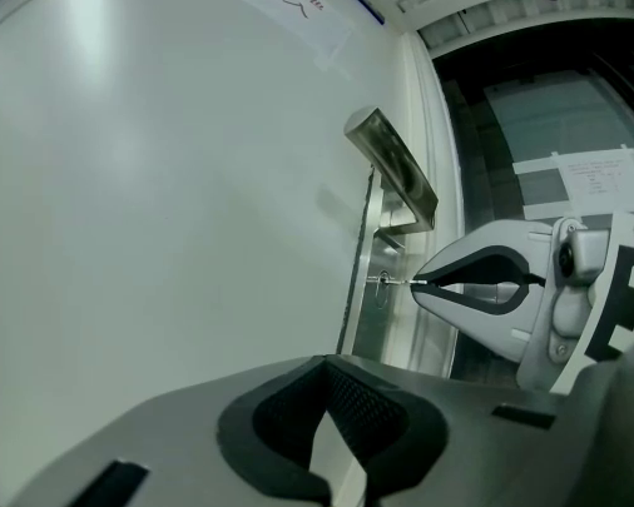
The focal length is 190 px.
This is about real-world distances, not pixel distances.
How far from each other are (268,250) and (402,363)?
190mm

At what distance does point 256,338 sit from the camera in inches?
4.46

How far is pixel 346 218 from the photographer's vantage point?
17.3cm

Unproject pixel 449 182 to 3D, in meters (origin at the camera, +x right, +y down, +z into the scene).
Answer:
(0.227, -0.127, 0.277)

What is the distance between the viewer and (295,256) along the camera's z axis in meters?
0.136

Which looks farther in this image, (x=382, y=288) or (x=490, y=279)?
(x=382, y=288)

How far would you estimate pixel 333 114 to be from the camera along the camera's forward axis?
173 mm

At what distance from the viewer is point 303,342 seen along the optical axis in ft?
0.444

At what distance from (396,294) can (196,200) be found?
20.4 cm

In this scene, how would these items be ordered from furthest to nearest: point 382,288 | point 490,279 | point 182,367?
point 382,288, point 490,279, point 182,367

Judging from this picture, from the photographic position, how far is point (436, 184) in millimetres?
257

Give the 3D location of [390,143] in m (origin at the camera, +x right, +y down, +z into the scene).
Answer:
(0.045, -0.069, 0.105)

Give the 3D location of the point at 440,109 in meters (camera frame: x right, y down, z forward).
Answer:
(0.288, -0.350, 0.341)

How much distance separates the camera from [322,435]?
0.139 metres

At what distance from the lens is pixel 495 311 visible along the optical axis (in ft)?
0.305

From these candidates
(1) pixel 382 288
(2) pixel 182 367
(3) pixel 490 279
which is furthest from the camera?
(1) pixel 382 288

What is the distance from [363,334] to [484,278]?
11.7 centimetres

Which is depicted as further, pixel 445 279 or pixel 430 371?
pixel 430 371

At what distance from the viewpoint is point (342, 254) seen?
0.549 feet

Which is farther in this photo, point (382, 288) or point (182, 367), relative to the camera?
point (382, 288)

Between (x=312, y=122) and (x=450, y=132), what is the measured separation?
38.4 cm

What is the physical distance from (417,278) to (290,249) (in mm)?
111

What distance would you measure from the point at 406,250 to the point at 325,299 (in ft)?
0.427
